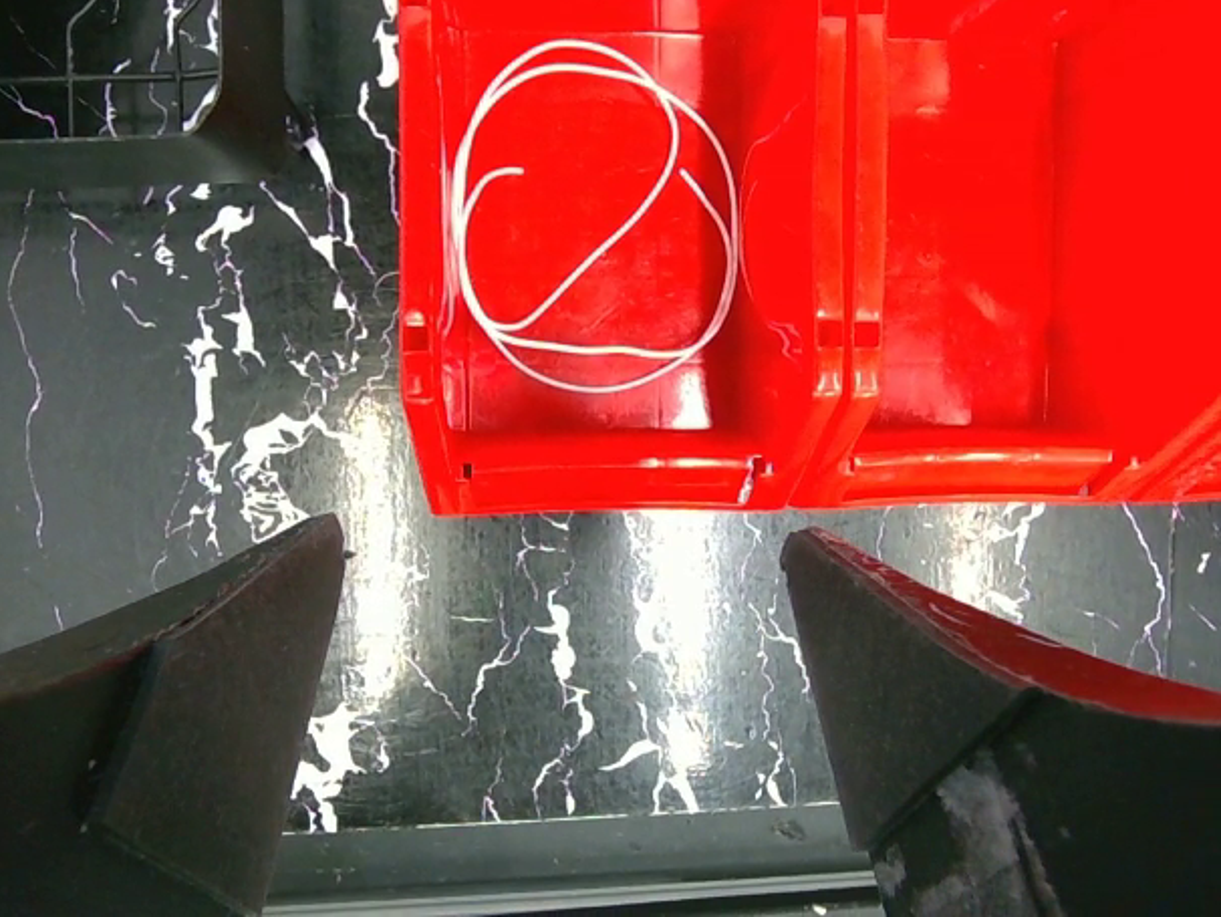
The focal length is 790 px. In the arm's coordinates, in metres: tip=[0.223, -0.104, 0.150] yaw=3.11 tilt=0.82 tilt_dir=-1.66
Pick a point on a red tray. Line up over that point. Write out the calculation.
Red tray: at (972, 140)
Spot straight below the gripper: (551, 485)
Gap right in the image ≈ 0.154 m
Gap up in the image ≈ 0.126 m
Image right, in the arm's axes = (cos(yaw), sin(yaw)) = (cos(3.11), sin(3.11)) = (-1.000, 0.032)
Image up, in the arm's axes = (-sin(yaw), cos(yaw)) = (-0.032, -1.000)
Move = gap right · image right + gap up · image up = 0.154 · (-1.000, 0.032) + 0.126 · (-0.032, -1.000) = (-0.158, -0.121) m
New position = tip + move = (0.223, -0.104) + (-0.158, -0.121) = (0.065, -0.225) m
Distance to move = √((-0.158)² + (-0.121)²) = 0.199 m
Lined up to begin with (within 0.02 m)? 0.199 ≥ 0.02, so no
